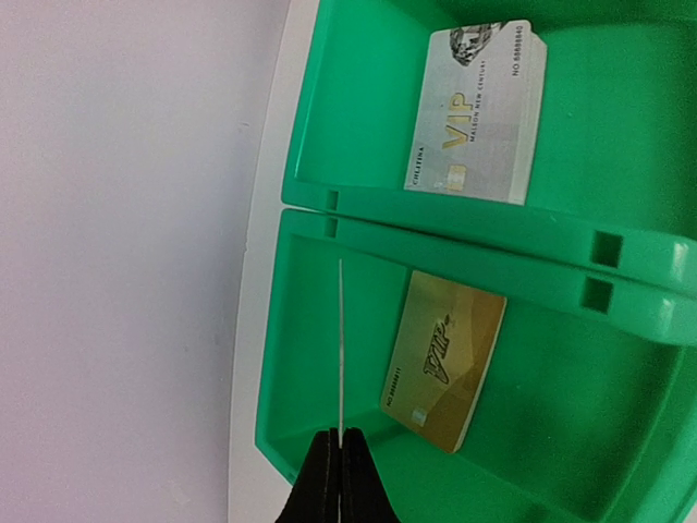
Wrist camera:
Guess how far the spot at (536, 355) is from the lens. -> 0.142 metres.
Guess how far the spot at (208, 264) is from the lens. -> 0.353 metres.
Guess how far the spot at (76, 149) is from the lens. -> 0.252 metres.
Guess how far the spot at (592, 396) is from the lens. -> 0.120 metres.
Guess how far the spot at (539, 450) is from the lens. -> 0.134 metres.
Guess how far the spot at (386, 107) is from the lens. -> 0.164 metres.
